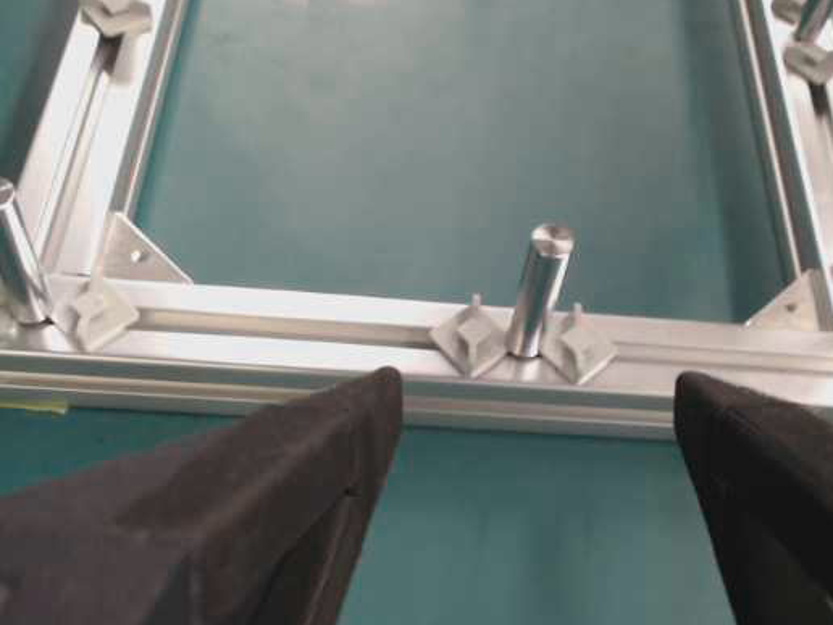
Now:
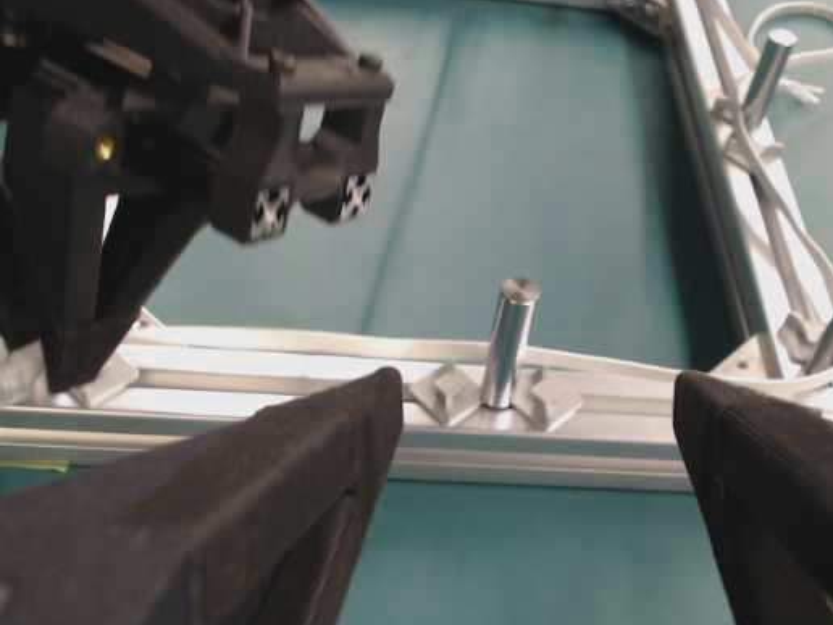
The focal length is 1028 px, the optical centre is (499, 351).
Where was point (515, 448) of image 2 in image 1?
[542, 399]
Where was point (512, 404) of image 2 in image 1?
[540, 353]
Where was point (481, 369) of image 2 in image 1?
[509, 312]
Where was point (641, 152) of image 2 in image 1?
[690, 51]
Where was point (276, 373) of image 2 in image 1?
[290, 315]
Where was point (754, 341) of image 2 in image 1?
[805, 280]
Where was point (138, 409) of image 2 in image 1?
[139, 354]
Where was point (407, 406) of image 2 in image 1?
[428, 353]
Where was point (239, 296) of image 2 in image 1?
[251, 216]
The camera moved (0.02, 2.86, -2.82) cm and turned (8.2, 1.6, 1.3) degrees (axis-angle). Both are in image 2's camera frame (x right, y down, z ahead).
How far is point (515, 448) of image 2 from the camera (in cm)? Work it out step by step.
In image 1: (542, 399)
Lens distortion: small
Corrected for the turn = (542, 399) rotated by (-8.2, -1.6, -1.3) degrees = (516, 548)
Shift in y = 548 − 448 = 100 px
Pixels from centre = 548 − 351 = 197 px
Depth = (focal length × move down − pixels from centre × move ahead) ÷ shift = (1028 × 2.86 − 197 × (-2.82)) ÷ 100 = (2940.08 − (-555.54)) ÷ 100 = 3495.62 ÷ 100 = 35.0 cm
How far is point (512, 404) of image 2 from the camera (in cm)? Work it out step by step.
In image 1: (540, 353)
Lens distortion: small
Corrected for the turn = (540, 353) rotated by (-8.2, -1.6, -1.3) degrees = (513, 501)
Shift in y = 501 − 404 = 97 px
Pixels from centre = 501 − 351 = 150 px
Depth = (focal length × move down − pixels from centre × move ahead) ÷ shift = (1028 × 2.86 − 150 × (-2.82)) ÷ 97 = (2940.08 − (-423)) ÷ 97 = 3363.08 ÷ 97 = 34.7 cm
